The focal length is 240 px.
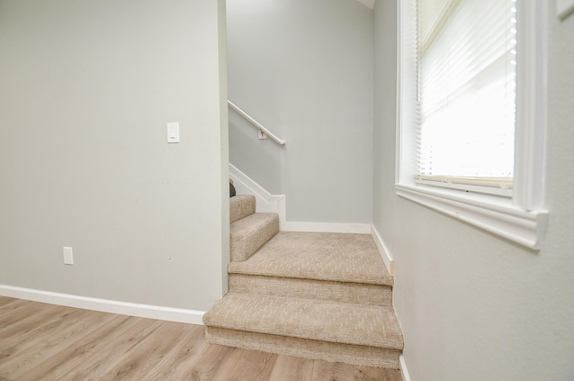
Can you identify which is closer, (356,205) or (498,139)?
(498,139)

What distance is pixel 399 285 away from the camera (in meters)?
1.17

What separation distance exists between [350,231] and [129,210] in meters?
1.81

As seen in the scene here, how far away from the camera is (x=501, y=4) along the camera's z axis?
535 mm

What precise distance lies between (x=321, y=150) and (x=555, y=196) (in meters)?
2.05

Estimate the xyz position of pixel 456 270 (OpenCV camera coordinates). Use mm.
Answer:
(413, 195, 589)

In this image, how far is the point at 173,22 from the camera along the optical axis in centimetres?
144

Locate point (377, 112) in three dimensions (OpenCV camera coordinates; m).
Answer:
(0.73, -0.63, 1.96)

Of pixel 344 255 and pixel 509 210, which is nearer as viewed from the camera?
pixel 509 210

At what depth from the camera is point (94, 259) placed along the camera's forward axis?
5.47ft

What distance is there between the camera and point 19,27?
1733mm

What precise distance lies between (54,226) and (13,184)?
1.64ft

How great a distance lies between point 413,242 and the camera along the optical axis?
0.95 metres

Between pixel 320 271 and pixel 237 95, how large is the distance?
197 cm

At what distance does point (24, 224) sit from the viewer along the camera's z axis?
5.92 ft

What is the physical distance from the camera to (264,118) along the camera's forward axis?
2.44m

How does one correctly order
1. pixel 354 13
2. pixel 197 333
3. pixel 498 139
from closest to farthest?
pixel 498 139, pixel 197 333, pixel 354 13

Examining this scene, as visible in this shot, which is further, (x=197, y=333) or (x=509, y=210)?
(x=197, y=333)

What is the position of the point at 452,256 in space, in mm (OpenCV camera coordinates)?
(419, 167, 614)

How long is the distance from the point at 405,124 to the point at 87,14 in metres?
2.09

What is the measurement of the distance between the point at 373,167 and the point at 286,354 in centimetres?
163

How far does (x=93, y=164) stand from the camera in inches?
63.9

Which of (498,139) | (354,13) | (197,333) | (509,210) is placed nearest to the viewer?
(509,210)
